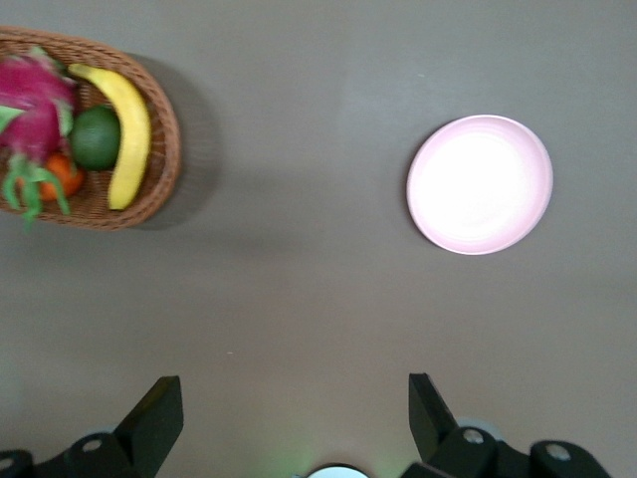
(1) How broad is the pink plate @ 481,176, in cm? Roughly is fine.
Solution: 20
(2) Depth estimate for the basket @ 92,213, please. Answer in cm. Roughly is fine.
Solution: 57
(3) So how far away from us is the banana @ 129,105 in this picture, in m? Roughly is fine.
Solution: 0.49
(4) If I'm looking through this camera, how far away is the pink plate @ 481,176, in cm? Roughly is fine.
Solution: 55
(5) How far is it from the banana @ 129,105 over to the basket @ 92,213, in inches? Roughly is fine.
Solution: 7
